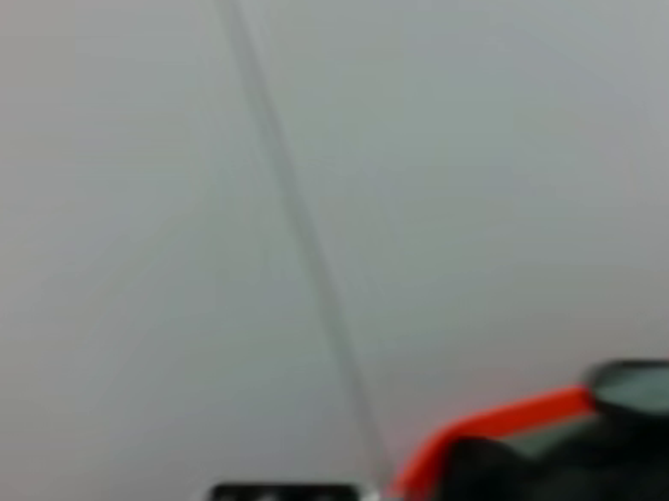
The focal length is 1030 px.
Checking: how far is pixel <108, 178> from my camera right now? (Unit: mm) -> Its depth is about 827 mm.
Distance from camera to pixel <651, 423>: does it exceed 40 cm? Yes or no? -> yes
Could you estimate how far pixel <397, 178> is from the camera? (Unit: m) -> The camera is 0.878 m from pixel <397, 178>.
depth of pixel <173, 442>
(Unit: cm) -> Depth: 84.5 cm.
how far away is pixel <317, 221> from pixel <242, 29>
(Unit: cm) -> Looks like 16.4 cm.
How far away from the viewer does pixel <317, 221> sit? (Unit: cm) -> Depth: 86.4 cm.
